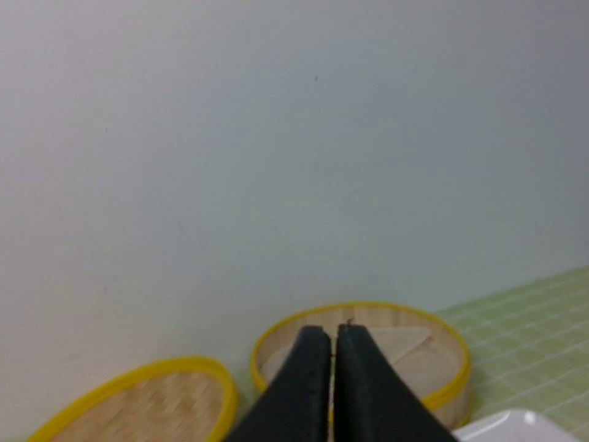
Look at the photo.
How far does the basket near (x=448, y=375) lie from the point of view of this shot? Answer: 25.1 in.
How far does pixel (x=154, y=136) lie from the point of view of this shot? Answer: 24.2 in.
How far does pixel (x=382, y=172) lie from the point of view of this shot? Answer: 29.9 in.
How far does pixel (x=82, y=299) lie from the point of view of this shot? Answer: 24.9 in.
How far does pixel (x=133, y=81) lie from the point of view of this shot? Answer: 23.3 in.
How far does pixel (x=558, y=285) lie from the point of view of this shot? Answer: 39.5 in.
